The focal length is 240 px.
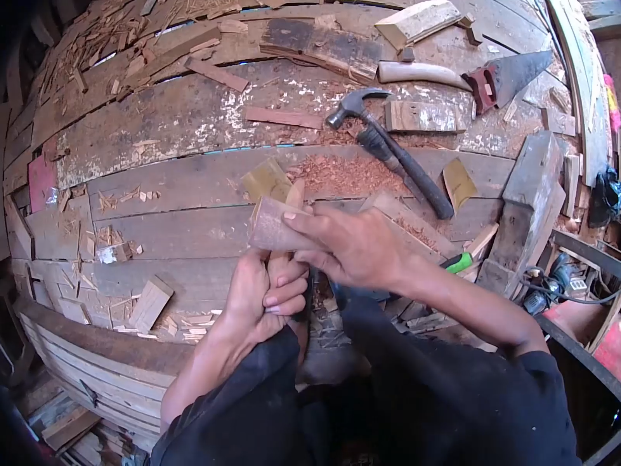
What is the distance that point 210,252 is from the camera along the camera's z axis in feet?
1.54

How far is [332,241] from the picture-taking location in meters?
0.23

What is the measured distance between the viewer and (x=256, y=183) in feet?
1.43

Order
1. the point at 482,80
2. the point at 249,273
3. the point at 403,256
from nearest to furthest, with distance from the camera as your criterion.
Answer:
the point at 249,273 → the point at 403,256 → the point at 482,80

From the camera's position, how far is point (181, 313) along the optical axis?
521mm

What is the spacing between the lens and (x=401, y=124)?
37.2 cm

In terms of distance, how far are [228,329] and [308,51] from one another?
44.2 centimetres

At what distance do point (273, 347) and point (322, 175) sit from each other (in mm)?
303

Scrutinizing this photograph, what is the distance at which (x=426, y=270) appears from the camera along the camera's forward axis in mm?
269

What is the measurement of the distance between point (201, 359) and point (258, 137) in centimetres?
37.3

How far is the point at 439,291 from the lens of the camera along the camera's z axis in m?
0.26

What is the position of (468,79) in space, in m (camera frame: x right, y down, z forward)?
(0.331, -0.335, 0.351)

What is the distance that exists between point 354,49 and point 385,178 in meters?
0.26

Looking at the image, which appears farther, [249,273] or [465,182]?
[465,182]

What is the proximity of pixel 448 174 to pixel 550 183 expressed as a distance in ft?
0.99

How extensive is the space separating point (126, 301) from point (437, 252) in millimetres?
789

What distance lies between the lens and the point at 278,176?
1.391 feet

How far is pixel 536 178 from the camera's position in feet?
1.14

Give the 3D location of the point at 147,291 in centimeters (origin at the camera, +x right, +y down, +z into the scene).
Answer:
(-38.6, 13.5, 45.4)

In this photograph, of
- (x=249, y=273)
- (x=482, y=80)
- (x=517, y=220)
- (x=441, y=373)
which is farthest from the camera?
(x=517, y=220)

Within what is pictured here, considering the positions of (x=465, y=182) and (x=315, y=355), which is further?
(x=315, y=355)

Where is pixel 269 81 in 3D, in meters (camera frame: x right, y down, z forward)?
(-0.084, -0.280, 0.378)

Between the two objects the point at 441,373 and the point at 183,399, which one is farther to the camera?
the point at 183,399
